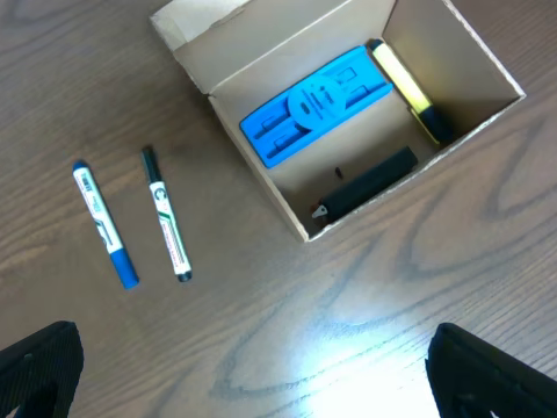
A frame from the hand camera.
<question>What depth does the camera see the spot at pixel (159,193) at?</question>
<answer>Approximately 36.2 centimetres</answer>
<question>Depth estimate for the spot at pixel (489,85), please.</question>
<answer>Approximately 30.0 centimetres</answer>
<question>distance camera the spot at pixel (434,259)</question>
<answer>Approximately 36.6 centimetres</answer>
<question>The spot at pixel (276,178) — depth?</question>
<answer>Approximately 37.6 centimetres</answer>
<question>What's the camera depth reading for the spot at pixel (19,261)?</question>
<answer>Approximately 37.2 centimetres</answer>
